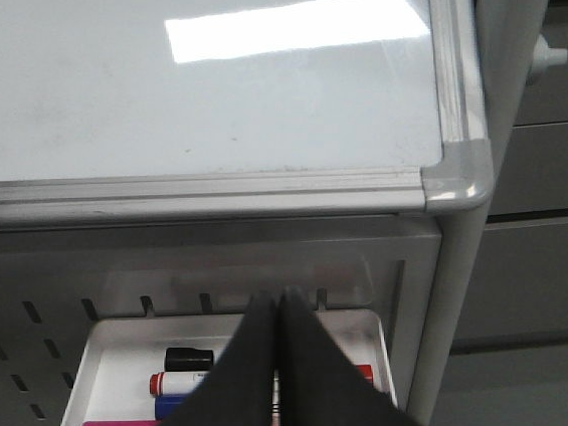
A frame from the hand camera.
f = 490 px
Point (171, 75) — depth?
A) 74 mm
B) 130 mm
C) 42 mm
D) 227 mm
D
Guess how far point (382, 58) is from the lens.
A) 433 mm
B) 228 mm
B
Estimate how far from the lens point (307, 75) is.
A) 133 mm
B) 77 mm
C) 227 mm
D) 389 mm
C
